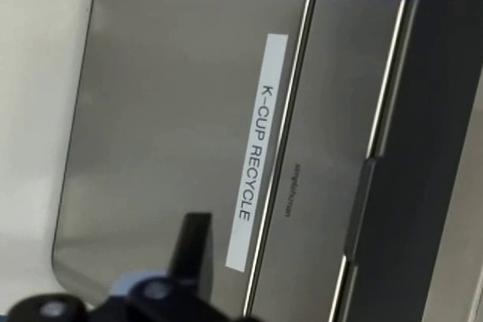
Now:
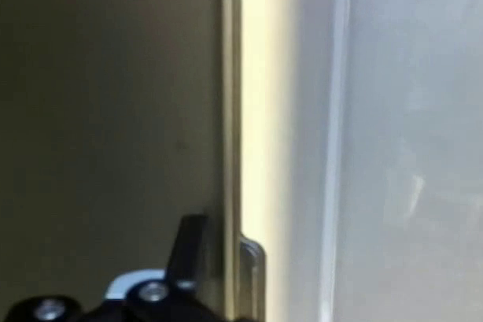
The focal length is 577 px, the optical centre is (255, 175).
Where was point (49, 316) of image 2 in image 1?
on the gripper
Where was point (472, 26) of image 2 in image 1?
out of view
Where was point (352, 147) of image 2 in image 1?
out of view
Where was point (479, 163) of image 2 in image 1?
out of view
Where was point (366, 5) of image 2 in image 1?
out of view
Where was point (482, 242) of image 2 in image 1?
out of view
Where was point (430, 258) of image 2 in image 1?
out of view
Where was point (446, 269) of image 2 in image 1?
out of view
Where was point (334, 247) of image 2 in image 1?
out of view
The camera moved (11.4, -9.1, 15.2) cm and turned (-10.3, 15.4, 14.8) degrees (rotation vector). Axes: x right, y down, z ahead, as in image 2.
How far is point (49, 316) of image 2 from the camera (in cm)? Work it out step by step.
Same point in image 1: it moves with the camera, so can't triangulate
Depth by eye ≈ 10.5 cm
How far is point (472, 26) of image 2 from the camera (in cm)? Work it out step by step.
Same point in image 1: out of view, so can't triangulate
Depth by eye ≈ 31.3 cm
